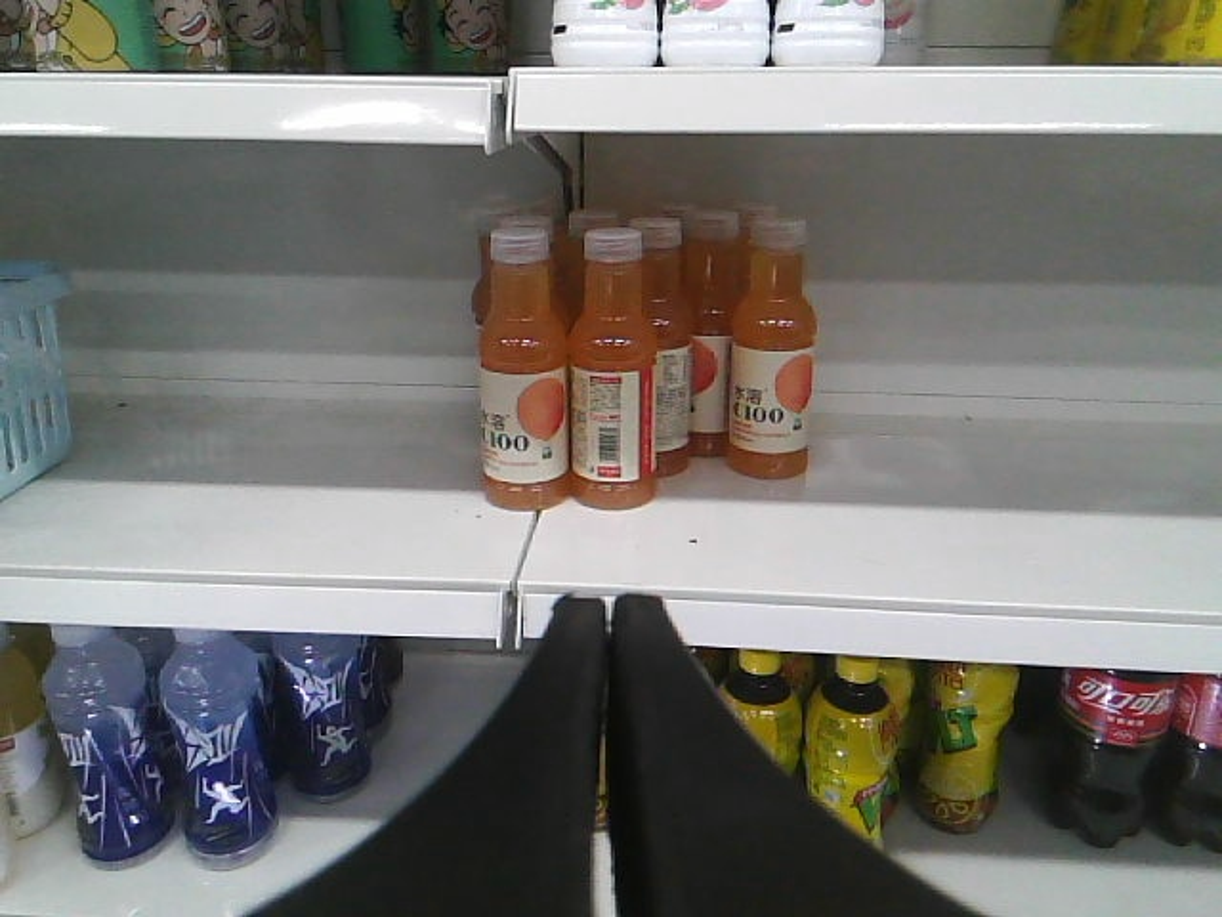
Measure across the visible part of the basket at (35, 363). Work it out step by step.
Actual size ≈ 16.5 cm
Edge pixels: (35, 262), (35, 476)
Apparent size = 476 - 262 = 214 px
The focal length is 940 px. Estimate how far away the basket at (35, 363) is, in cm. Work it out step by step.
Depth = focal length * actual size / apparent size = 940 * 16.5 / 214 = 72.5 cm
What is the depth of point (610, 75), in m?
0.46
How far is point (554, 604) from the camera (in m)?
0.58
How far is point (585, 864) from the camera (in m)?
0.07
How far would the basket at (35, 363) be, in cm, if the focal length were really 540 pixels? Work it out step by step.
Depth = focal length * actual size / apparent size = 540 * 16.5 / 214 = 41.6 cm
